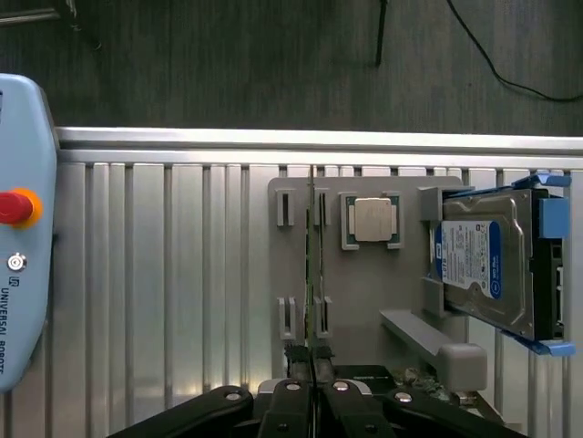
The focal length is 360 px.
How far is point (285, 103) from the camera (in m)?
1.22
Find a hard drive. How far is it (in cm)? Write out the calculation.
Position in the image: (493, 260)
Edges: (495, 192), (497, 326)
Span in the image = sqrt((497 - 495)^2 + (326 - 192)^2) = 134 px
Actual span ≈ 10.2 cm
Distance from the camera = focal length * actual span / span in the image = 360 * 10.2 / 134 = 27.4 cm
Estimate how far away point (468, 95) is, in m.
1.28
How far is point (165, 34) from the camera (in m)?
1.19
